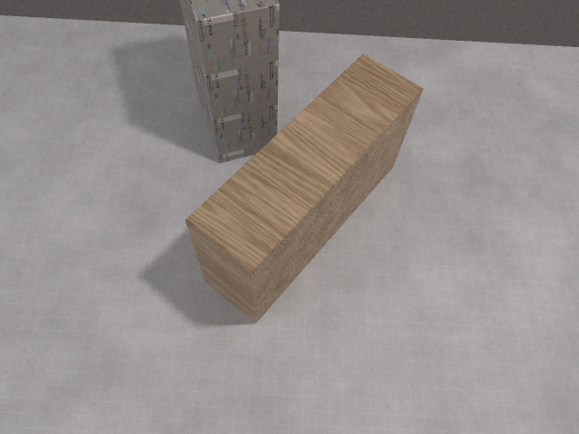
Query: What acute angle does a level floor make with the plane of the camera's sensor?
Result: 29 deg
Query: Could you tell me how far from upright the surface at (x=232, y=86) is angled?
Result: 0 deg
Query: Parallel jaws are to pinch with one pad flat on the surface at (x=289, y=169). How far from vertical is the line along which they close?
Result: 0 deg
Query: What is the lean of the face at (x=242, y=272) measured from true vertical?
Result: 1 deg
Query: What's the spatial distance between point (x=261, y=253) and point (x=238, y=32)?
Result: 17.4cm
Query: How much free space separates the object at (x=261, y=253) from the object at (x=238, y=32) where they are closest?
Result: 4.6cm
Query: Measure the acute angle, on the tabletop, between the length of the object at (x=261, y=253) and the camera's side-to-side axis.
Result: 51 deg
